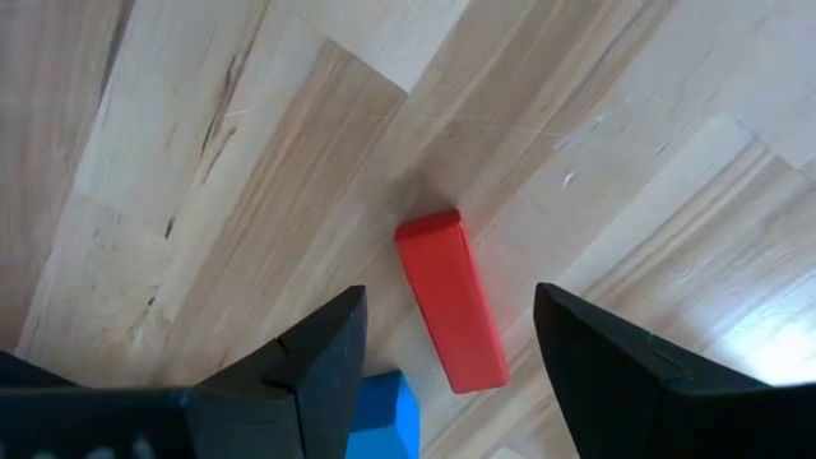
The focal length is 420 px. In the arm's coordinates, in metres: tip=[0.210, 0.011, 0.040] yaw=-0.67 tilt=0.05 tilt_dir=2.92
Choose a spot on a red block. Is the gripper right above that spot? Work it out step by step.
Red block: at (431, 237)
Going straight down, the gripper lands at: (449, 244)
Offset right in the picture: about -0.006 m
Offset up in the picture: about 0.003 m
Picture right, in the arm's axes = (cos(yaw), sin(yaw)) = (cos(-0.67), sin(-0.67)) = (0.784, -0.621)
Picture up, in the arm's axes = (-sin(yaw), cos(yaw)) = (0.621, 0.784)
Move = offset right * picture right + offset up * picture up = -0.006 * (0.784, -0.621) + 0.003 * (0.621, 0.784) = (-0.003, 0.006) m
Goal = tip + move = (0.210, 0.011) + (-0.003, 0.006) = (0.207, 0.017) m
Distance to move = sqrt((-0.003)^2 + 0.006^2) = 0.007 m
Lined up (within 0.02 m)? 0.007 < 0.02, so yes
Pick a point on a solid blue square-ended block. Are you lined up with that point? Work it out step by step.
Solid blue square-ended block: at (384, 437)
Going straight down, the gripper lands at: (449, 244)
Offset right in the picture: about -0.023 m
Offset up in the picture: about -0.082 m
Picture right, in the arm's axes = (cos(yaw), sin(yaw)) = (cos(-0.67), sin(-0.67)) = (0.784, -0.621)
Picture up, in the arm's axes = (-sin(yaw), cos(yaw)) = (0.621, 0.784)
Move = offset right * picture right + offset up * picture up = -0.023 * (0.784, -0.621) + (-0.082) * (0.621, 0.784) = (-0.069, -0.050) m
Goal = tip + move = (0.210, 0.011) + (-0.069, -0.050) = (0.141, -0.039) m
Distance to move = sqrt((-0.069)^2 + (-0.050)^2) = 0.085 m
Lined up (within 0.02 m)? 0.085 >= 0.02, so no
